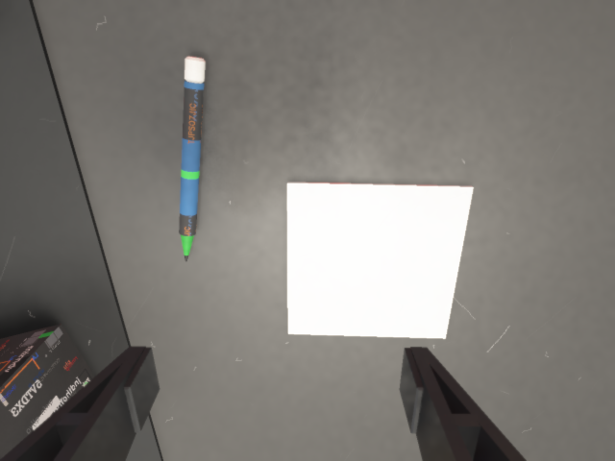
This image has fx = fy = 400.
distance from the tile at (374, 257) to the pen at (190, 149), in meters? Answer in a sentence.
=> The tile at (374, 257) and the pen at (190, 149) sit about 0.103 m from each other.
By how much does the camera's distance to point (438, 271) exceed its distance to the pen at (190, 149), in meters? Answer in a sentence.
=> Seen from the camera, point (438, 271) lies further off than the pen at (190, 149) by about 0.028 m.
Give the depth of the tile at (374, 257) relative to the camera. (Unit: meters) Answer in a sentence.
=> The range from the camera to the tile at (374, 257) is 0.206 m.
